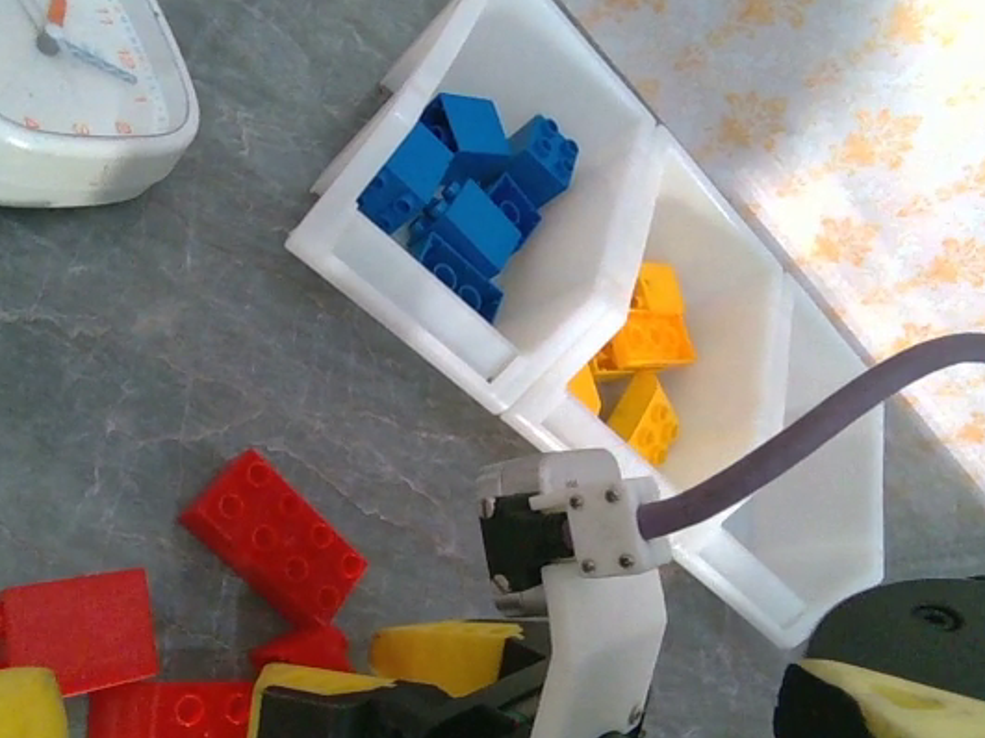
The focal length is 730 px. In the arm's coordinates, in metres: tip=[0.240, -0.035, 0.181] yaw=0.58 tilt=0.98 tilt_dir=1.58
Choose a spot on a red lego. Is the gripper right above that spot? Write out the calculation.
Red lego: at (84, 625)
Going straight down, the gripper lands at: (102, 689)
Gap right in the image ≈ -0.007 m
Gap up in the image ≈ 0.017 m
Image right, in the arm's axes = (cos(yaw), sin(yaw)) = (cos(0.58), sin(0.58)) = (0.836, 0.548)
Image up, in the arm's axes = (-sin(yaw), cos(yaw)) = (-0.548, 0.836)
Move = gap right × image right + gap up × image up = -0.007 × (0.836, 0.548) + 0.017 × (-0.548, 0.836) = (-0.015, 0.010) m
New position = tip + move = (0.240, -0.035) + (-0.015, 0.010) = (0.225, -0.025) m
Length of the move = √((-0.015)² + 0.010²) = 0.018 m
Lined up (within 0.02 m)? 0.018 < 0.02, so yes
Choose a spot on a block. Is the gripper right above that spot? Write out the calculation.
Block: at (162, 737)
Going straight down, the gripper lands at: (102, 689)
Gap right in the image ≈ 0.022 m
Gap up in the image ≈ -0.014 m
Image right, in the arm's axes = (cos(yaw), sin(yaw)) = (cos(0.58), sin(0.58)) = (0.836, 0.548)
Image up, in the arm's axes = (-sin(yaw), cos(yaw)) = (-0.548, 0.836)
Move = gap right × image right + gap up × image up = 0.022 × (0.836, 0.548) + (-0.014) × (-0.548, 0.836) = (0.026, 0.000) m
New position = tip + move = (0.240, -0.035) + (0.026, 0.000) = (0.266, -0.035) m
Length of the move = √(0.026² + 0.000²) = 0.026 m
Lined up (within 0.02 m)? 0.026 ≥ 0.02, so no
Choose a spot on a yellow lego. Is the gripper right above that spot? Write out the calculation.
Yellow lego: at (644, 419)
Going straight down, the gripper lands at: (102, 689)
Gap right in the image ≈ 0.254 m
Gap up in the image ≈ 0.127 m
Image right, in the arm's axes = (cos(yaw), sin(yaw)) = (cos(0.58), sin(0.58)) = (0.836, 0.548)
Image up, in the arm's axes = (-sin(yaw), cos(yaw)) = (-0.548, 0.836)
Move = gap right × image right + gap up × image up = 0.254 × (0.836, 0.548) + 0.127 × (-0.548, 0.836) = (0.143, 0.245) m
New position = tip + move = (0.240, -0.035) + (0.143, 0.245) = (0.383, 0.210) m
Length of the move = √(0.143² + 0.245²) = 0.284 m
Lined up (within 0.02 m)? 0.284 ≥ 0.02, so no
